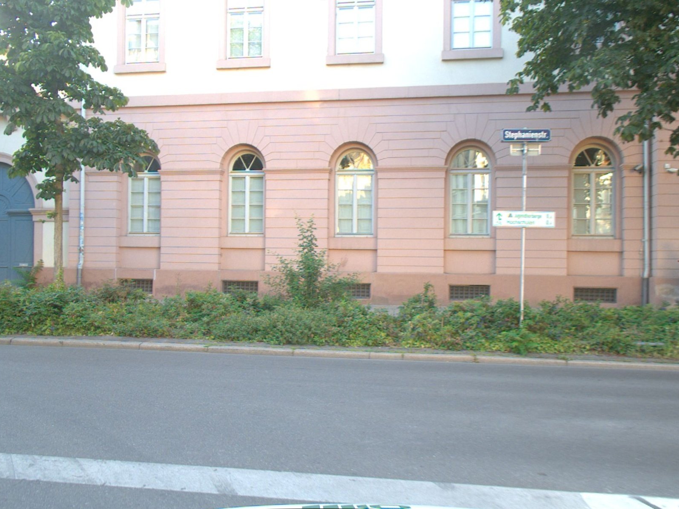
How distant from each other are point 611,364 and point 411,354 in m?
3.00

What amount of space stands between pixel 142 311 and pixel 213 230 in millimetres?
6135

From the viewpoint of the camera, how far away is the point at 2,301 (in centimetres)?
1308

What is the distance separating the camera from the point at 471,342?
11.6 meters

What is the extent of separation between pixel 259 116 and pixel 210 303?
6.98m

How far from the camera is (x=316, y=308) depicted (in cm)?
1257

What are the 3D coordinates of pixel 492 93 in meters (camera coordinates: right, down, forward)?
(3.91, -3.94, 17.70)

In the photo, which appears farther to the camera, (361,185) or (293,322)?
(361,185)

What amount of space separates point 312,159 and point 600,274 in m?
7.82

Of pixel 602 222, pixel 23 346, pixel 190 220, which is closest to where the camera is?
pixel 23 346

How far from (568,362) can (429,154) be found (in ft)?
27.7

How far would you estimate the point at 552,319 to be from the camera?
1190 centimetres

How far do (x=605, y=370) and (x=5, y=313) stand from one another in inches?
416

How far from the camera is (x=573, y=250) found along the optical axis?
693 inches

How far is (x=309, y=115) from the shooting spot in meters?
18.5

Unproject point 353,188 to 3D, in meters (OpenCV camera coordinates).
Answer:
(0.38, -1.74, 18.83)

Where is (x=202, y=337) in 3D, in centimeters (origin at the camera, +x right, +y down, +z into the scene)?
(-244, 140, 1214)

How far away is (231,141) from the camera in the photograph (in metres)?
18.8

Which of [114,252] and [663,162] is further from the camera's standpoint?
[114,252]

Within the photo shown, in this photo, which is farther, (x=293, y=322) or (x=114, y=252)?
(x=114, y=252)

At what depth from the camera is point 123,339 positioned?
471 inches

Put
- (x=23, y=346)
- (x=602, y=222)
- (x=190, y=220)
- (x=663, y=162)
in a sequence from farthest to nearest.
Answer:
1. (x=190, y=220)
2. (x=602, y=222)
3. (x=663, y=162)
4. (x=23, y=346)

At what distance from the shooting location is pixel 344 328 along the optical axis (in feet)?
39.2
